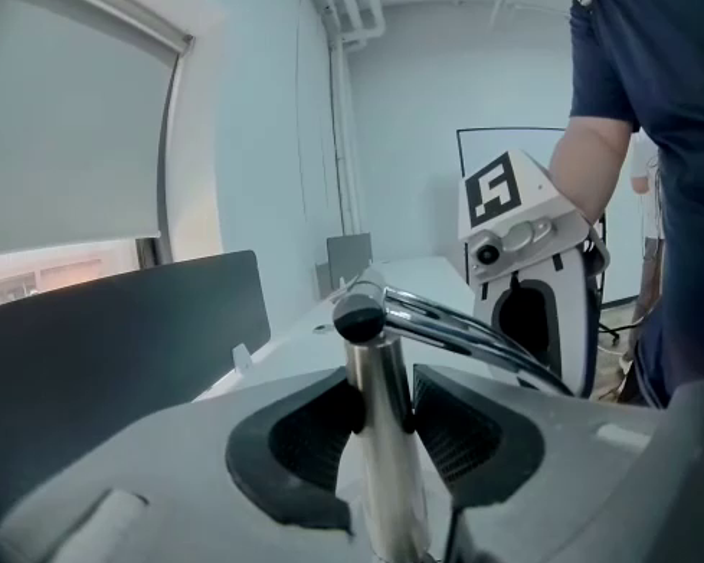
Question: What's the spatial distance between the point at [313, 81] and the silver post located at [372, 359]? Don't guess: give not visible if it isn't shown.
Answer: 1.605m

